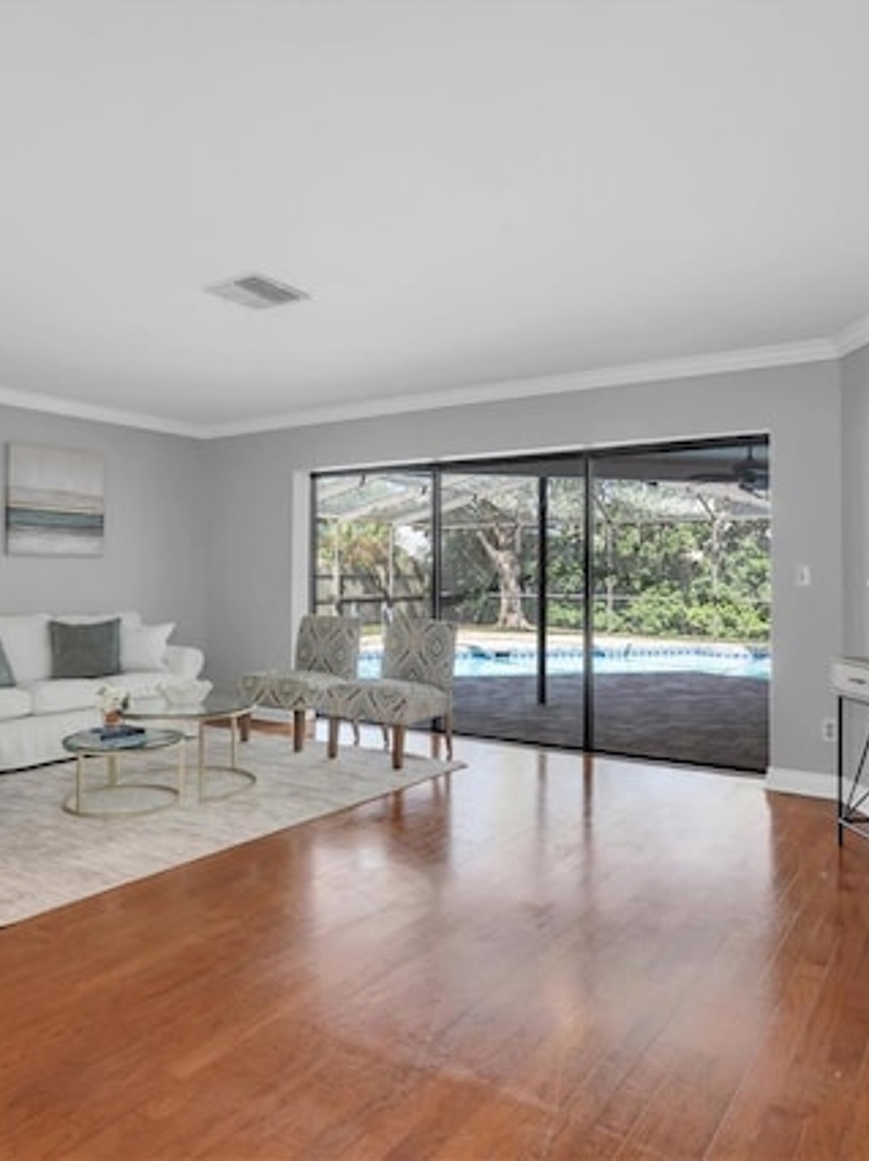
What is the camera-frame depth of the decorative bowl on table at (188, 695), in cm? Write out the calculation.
Edges: (163, 693), (213, 690)
Real size across the line of sight ~ 29.1 cm
Size in pixels = sqrt((213 - 163)**2 + (693 - 690)**2) = 50 px
Focal length ~ 850 px
Depth = focal length * real size / size in pixels = 850 * 29.1 / 50 = 494.7 cm
